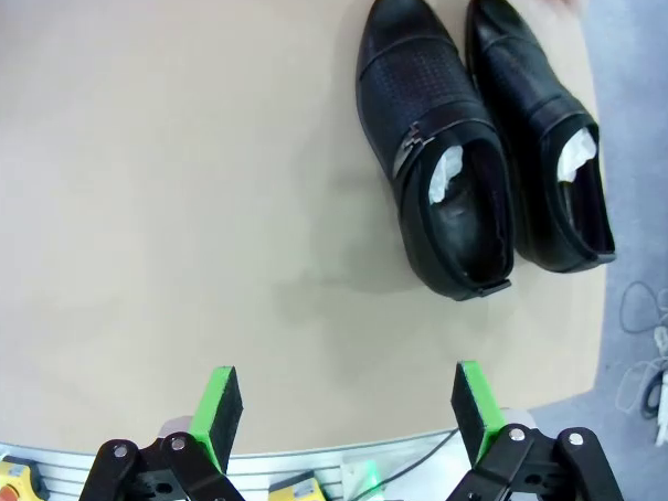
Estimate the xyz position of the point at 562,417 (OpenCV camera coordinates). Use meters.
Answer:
(0.964, 0.704, 1.402)

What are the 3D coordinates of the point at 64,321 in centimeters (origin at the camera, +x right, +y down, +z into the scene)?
(-26.2, 6.8, 32.4)

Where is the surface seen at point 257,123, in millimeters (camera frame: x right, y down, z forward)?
(-65, -109, 327)

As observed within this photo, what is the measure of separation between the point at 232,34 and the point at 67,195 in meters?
0.21

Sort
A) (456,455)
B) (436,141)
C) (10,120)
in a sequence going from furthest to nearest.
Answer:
1. (456,455)
2. (10,120)
3. (436,141)

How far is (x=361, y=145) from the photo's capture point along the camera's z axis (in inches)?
13.32

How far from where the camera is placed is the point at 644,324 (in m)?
1.41

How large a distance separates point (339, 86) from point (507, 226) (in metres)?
0.18

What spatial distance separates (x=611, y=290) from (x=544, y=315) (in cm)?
136.4

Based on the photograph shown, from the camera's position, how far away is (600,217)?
287 millimetres

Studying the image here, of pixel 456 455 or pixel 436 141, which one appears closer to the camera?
pixel 436 141

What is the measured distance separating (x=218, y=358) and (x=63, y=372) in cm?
17.2

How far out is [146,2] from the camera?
0.994ft

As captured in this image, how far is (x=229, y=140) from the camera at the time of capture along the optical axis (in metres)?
0.33

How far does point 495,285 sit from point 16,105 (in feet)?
1.53

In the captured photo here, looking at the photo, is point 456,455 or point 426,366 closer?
point 426,366

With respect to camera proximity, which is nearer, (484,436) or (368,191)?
(484,436)

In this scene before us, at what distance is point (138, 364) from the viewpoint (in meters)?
0.34

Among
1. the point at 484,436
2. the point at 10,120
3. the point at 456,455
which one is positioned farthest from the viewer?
the point at 456,455

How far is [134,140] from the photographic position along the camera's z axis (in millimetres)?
317

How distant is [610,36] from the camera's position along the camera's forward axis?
4.179 feet

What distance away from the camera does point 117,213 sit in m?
0.32

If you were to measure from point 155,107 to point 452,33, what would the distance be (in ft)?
0.93
